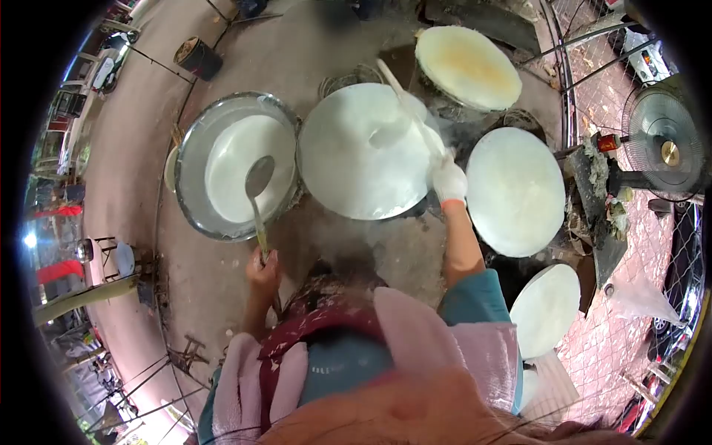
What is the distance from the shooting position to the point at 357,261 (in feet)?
4.281

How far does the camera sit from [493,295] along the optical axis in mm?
337

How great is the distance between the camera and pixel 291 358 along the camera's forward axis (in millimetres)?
223

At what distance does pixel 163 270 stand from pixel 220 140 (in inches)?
64.15

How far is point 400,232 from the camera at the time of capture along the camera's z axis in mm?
1348

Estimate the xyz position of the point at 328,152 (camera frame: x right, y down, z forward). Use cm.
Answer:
(-11.4, -21.7, 55.0)

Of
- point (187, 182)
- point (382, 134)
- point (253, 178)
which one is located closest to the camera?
point (253, 178)

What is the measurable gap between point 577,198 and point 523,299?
53.9cm

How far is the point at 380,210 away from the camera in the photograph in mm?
583

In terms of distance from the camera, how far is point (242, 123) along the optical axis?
728mm

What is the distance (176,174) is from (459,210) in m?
0.968

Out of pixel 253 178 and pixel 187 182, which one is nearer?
pixel 253 178

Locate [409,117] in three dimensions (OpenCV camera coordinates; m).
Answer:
(0.097, -0.315, 0.541)

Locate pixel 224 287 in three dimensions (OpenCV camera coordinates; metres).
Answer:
(-1.159, 0.398, 1.475)

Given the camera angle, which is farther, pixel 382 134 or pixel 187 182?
pixel 187 182

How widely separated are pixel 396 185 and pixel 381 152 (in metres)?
0.093

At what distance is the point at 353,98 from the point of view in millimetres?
544

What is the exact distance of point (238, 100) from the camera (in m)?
0.631

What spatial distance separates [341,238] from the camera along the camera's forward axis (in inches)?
52.19

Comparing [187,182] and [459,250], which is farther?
[187,182]

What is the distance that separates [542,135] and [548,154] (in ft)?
2.111

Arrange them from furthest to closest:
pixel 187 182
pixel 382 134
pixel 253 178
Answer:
1. pixel 187 182
2. pixel 382 134
3. pixel 253 178

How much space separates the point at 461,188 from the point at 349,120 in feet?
1.096
